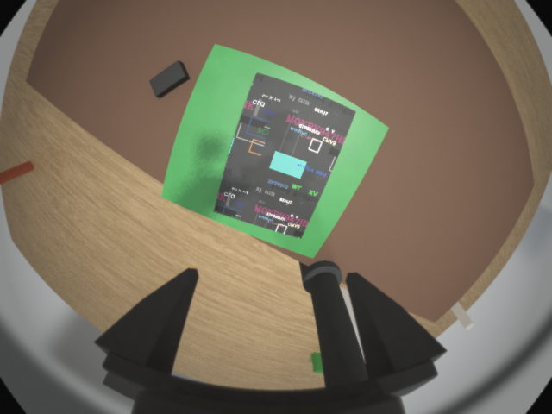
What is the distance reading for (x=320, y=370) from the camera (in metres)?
1.922

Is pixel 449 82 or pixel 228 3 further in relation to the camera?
pixel 449 82

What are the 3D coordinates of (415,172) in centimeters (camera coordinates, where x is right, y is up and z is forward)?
(28.3, 6.9, 33.8)

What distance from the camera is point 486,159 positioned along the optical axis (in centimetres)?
31.6

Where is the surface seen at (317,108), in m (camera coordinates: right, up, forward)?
(0.065, 0.153, 0.282)

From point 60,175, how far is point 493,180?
295.9 centimetres

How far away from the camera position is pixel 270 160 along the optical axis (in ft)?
1.035

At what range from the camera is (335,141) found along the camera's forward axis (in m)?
0.303

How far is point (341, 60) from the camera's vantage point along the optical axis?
26.2 cm

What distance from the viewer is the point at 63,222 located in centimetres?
139.5

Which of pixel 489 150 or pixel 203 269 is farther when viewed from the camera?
pixel 203 269

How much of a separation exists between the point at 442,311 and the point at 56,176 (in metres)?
3.149

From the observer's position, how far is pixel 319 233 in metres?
0.384

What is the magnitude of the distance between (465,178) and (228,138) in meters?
0.551

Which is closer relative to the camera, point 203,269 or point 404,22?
point 404,22

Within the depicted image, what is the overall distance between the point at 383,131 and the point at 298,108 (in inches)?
6.25

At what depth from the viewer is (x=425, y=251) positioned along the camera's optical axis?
418 millimetres
